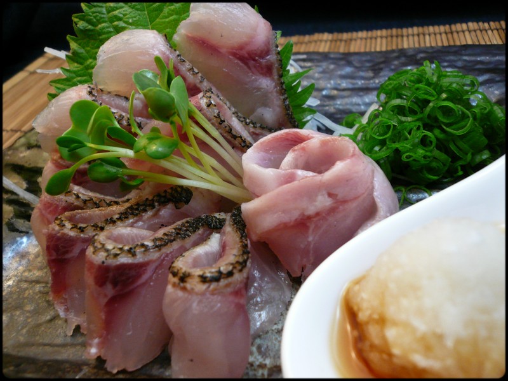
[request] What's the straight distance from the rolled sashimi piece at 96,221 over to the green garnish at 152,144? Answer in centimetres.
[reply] My estimate is 2.7cm.
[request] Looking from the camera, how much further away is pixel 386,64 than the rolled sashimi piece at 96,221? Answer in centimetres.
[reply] Estimated 8.5cm.
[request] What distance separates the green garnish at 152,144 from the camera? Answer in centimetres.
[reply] About 16.6cm.
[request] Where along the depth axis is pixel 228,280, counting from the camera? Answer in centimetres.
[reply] It's 15.0cm away.
